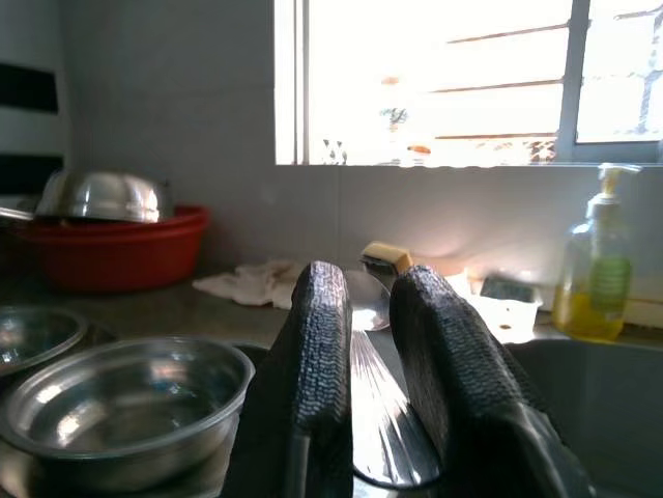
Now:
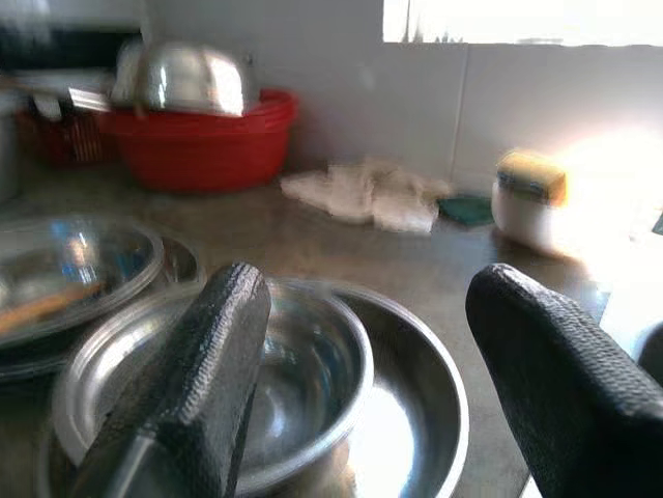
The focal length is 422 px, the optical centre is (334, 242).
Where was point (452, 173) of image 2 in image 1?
[338, 266]
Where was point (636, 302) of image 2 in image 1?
hidden
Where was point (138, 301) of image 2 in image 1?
[67, 357]
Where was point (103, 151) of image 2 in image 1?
[16, 264]
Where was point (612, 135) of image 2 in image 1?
[444, 228]
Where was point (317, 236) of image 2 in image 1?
[223, 319]
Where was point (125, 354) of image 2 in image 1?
[55, 394]
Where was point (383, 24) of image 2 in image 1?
[276, 151]
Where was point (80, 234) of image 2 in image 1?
[9, 321]
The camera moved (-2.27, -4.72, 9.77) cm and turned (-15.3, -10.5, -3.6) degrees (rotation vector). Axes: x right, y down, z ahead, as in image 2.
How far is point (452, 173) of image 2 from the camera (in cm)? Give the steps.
Match in image 1: (338, 266)
Lens distortion: small
With the camera's turn undone = (338, 266) rotated by (15.3, 10.5, 3.6) degrees = (420, 154)
Disparity in x = 420 - 452 = -32 px
Pixels from centre = 420 - 334 = 86 px
Depth = (focal length * move right - pixels from centre * move ahead) / disparity = (422 * (-2.27) - 86 * 9.77) / (-32) = (-957.94 - 840.22) / (-32) = -1798.16 / (-32) = 56.2 cm
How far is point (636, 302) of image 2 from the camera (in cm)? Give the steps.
Match in image 1: hidden, so can't triangulate
Estimated depth ~ 33.7 cm
